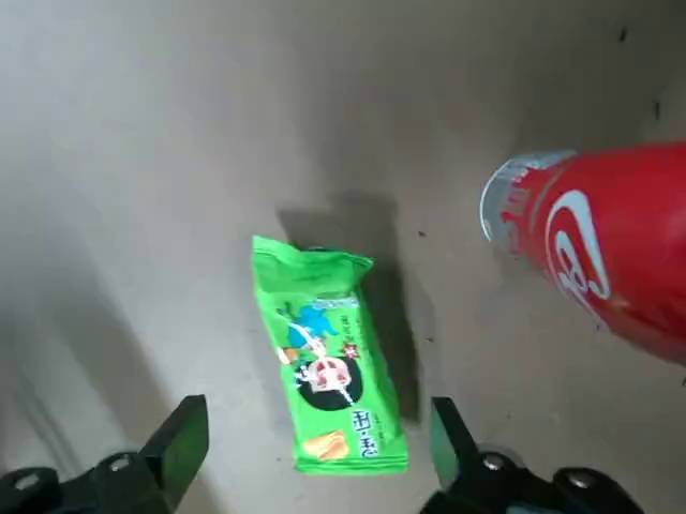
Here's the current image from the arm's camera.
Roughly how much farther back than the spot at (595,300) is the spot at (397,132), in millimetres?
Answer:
92 millimetres
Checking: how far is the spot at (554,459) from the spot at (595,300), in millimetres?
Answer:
168 millimetres
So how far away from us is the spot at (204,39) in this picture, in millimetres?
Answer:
192 millimetres
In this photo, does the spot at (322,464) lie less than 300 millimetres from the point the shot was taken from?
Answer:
yes
